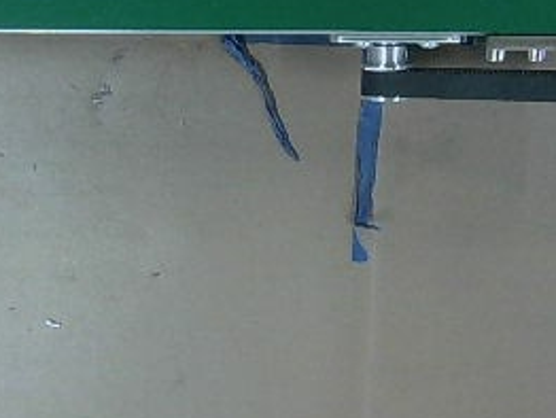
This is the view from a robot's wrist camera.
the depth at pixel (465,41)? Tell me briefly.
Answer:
The z-distance from the camera to pixel (465,41) is 36.7 cm.
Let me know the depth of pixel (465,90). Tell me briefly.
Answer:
The distance from the camera to pixel (465,90) is 37.9 cm.
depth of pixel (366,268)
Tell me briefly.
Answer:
Pixel (366,268) appears at a camera distance of 44.8 cm.
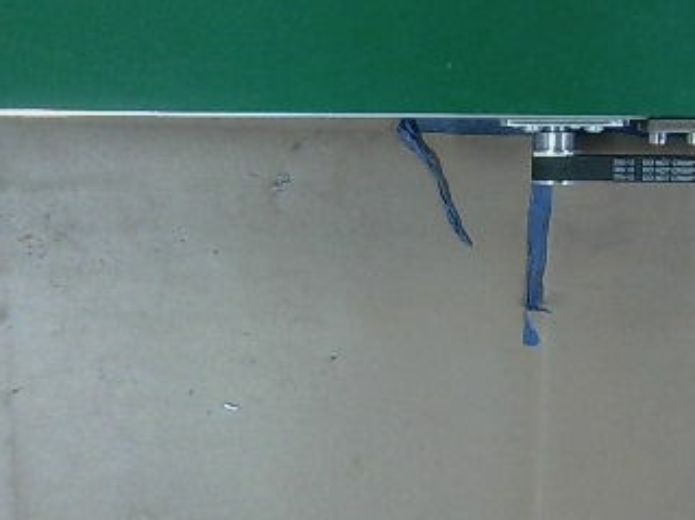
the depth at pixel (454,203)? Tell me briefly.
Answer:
The z-distance from the camera to pixel (454,203) is 46.0 cm.
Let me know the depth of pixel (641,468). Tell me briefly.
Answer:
The distance from the camera to pixel (641,468) is 46.6 cm.
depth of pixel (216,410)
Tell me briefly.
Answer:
Pixel (216,410) appears at a camera distance of 48.5 cm.
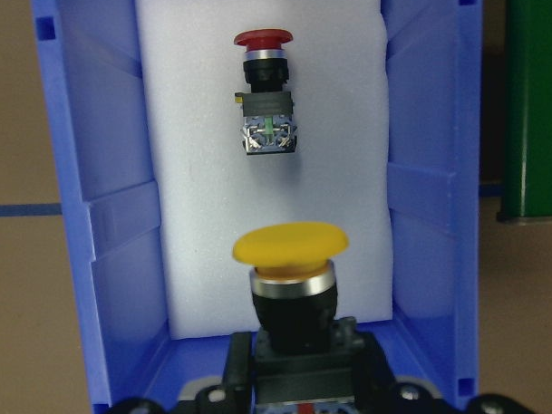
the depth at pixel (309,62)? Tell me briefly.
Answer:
The z-distance from the camera to pixel (309,62) is 29.5 cm.
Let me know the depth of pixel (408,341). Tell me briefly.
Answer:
The distance from the camera to pixel (408,341) is 28.8 cm.
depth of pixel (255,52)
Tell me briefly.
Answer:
Pixel (255,52) appears at a camera distance of 26.5 cm.
